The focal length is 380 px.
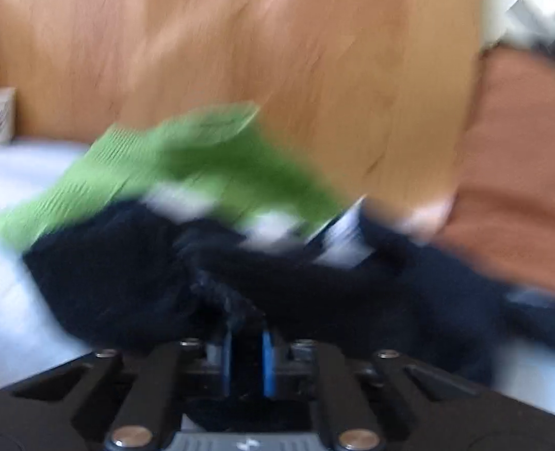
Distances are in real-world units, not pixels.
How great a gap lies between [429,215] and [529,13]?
227 mm

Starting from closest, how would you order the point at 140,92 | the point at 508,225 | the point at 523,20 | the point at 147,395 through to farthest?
the point at 147,395 → the point at 523,20 → the point at 508,225 → the point at 140,92

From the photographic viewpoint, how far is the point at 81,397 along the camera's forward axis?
6.3cm

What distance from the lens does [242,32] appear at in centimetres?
33.8

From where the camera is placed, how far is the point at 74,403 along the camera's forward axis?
60 millimetres

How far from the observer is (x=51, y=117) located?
1.384ft

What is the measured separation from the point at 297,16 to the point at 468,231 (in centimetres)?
25.7

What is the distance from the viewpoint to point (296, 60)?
0.338 m

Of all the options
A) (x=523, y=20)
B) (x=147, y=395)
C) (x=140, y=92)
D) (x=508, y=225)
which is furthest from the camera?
(x=140, y=92)

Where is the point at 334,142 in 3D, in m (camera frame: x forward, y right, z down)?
(0.362, 0.055, -0.079)

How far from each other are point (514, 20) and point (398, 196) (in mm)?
211

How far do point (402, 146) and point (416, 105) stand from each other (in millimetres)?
42

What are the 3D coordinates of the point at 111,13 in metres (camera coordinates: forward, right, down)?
(0.351, -0.179, -0.238)

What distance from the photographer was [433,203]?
352 mm

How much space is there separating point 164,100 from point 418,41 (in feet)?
0.859

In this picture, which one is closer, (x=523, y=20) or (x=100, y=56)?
(x=523, y=20)

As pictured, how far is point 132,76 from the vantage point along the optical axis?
37.7 centimetres

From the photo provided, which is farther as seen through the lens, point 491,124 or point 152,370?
point 491,124

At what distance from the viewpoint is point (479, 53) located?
0.284 meters

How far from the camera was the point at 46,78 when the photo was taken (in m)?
0.399

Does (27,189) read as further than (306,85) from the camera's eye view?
No

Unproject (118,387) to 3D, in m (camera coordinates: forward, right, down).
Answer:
(0.074, -0.035, 0.036)

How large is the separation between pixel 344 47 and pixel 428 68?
7.8 centimetres
